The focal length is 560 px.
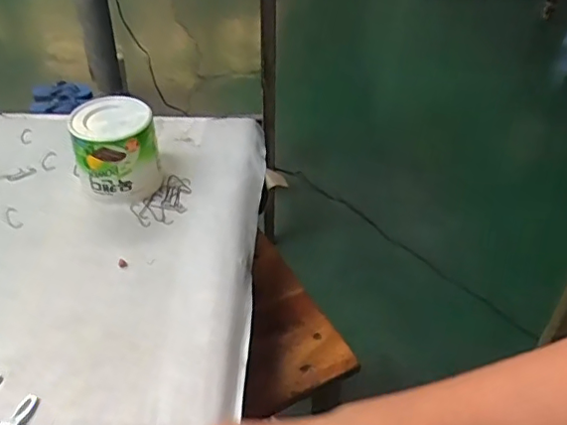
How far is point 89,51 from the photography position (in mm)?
2209

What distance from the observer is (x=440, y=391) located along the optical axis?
0.36 m

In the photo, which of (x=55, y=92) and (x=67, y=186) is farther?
(x=55, y=92)

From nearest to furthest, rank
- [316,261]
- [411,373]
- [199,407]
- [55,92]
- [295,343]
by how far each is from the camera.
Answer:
[199,407] → [295,343] → [411,373] → [316,261] → [55,92]

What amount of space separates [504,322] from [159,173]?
52.69 inches

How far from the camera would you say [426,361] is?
1601 millimetres

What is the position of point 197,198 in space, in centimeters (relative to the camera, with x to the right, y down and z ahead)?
(-10.3, -1.7, 66.9)

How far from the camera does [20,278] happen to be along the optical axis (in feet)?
1.88

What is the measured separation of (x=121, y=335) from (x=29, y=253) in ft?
0.53

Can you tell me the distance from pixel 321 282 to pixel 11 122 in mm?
1072

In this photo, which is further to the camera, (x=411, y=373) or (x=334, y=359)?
(x=411, y=373)

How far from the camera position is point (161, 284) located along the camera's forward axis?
22.33 inches

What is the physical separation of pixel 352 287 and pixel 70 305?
4.024 ft

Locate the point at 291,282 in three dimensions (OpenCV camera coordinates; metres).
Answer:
(0.011, 0.098, 0.792)

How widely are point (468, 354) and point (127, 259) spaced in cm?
129.8

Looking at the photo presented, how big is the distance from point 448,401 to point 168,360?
0.829ft

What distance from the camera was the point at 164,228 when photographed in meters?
0.63

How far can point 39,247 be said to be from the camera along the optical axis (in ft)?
1.98

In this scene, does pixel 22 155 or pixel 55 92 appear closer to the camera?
pixel 22 155

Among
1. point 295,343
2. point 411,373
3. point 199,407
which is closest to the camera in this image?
point 199,407

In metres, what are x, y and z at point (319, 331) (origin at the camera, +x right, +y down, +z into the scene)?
(0.046, 0.154, 0.734)

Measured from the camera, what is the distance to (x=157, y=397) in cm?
47.0

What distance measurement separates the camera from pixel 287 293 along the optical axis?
0.77 meters
